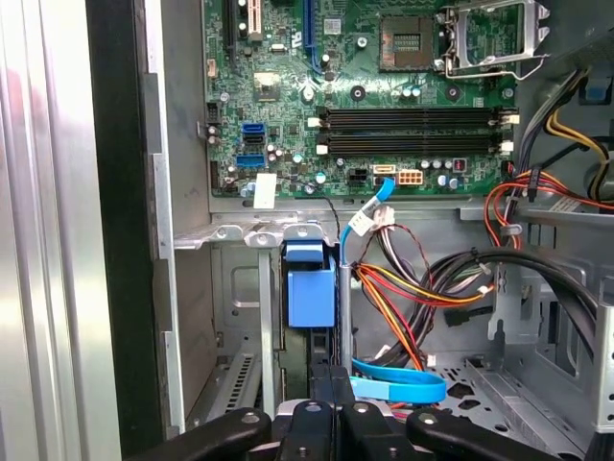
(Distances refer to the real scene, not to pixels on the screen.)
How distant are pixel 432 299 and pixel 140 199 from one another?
19.4 centimetres

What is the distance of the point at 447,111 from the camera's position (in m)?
0.297

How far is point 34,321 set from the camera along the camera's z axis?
339mm

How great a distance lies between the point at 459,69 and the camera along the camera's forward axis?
0.965 ft

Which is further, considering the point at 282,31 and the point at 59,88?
the point at 59,88

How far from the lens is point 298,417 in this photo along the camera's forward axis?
11.1 centimetres

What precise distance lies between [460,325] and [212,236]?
0.833 feet

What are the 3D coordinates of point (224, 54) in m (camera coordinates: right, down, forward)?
(-0.065, -0.142, 0.295)

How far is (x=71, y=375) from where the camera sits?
34.6 cm

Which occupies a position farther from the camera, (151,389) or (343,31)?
(343,31)

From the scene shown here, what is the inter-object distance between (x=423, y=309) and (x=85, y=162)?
0.302m

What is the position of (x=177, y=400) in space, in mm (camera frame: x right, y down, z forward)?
(-58, 74, 169)

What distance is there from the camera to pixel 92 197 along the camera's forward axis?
0.327 metres

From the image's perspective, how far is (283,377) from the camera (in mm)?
183

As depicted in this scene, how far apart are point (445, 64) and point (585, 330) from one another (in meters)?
0.210

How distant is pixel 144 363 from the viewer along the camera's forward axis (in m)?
0.161

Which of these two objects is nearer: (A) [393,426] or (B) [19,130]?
(A) [393,426]
